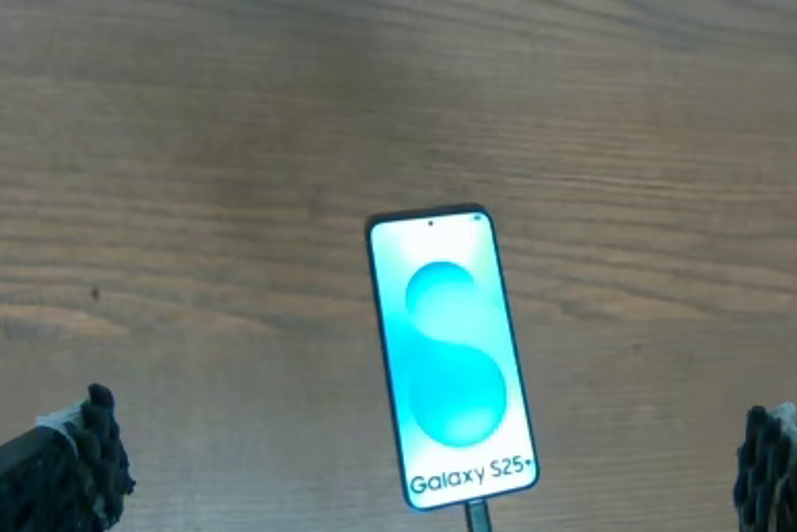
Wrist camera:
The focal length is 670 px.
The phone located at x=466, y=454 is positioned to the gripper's right.
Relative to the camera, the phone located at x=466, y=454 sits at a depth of 35.7 cm.
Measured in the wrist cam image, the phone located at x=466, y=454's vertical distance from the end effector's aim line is 19.9 cm down.
